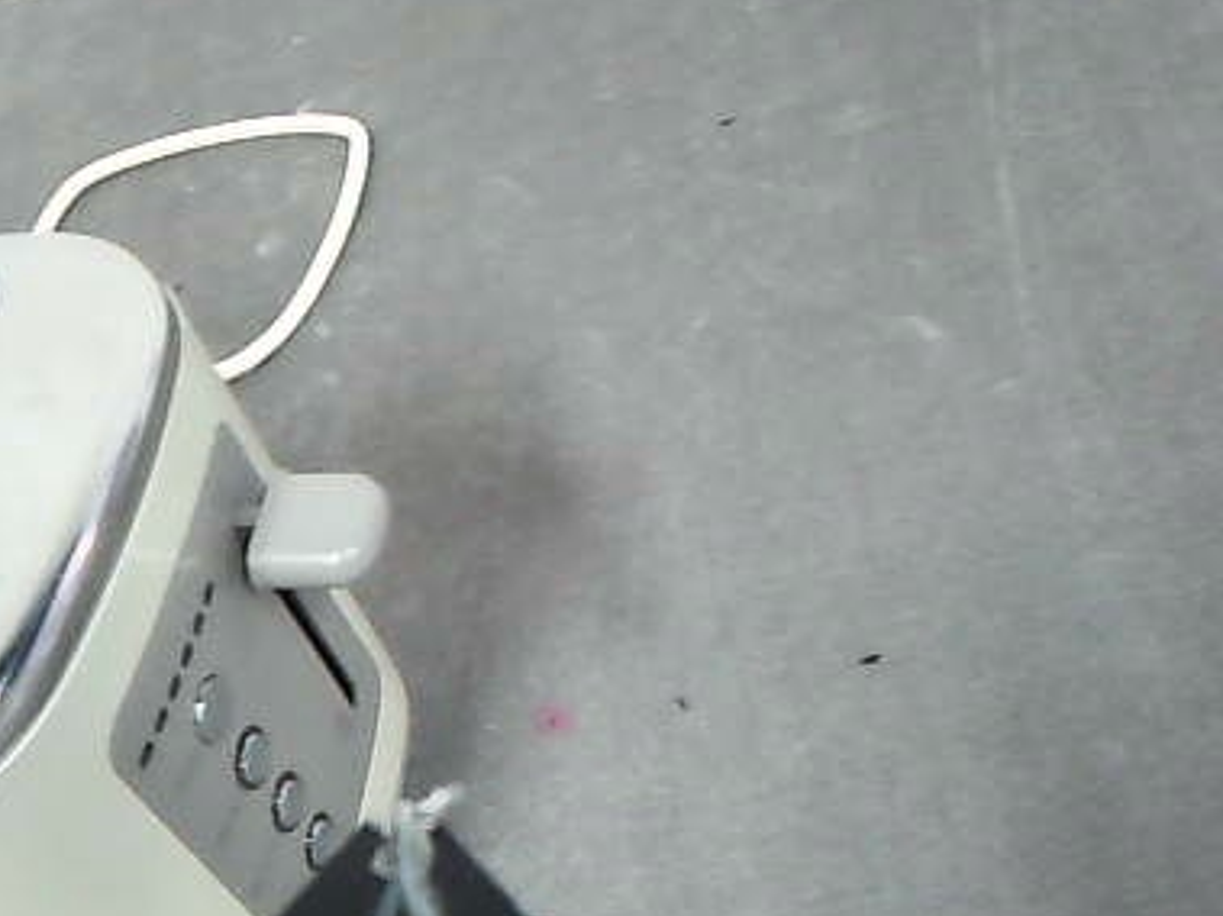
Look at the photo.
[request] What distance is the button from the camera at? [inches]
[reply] 12.2 in
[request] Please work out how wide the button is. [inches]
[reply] 1.1 in
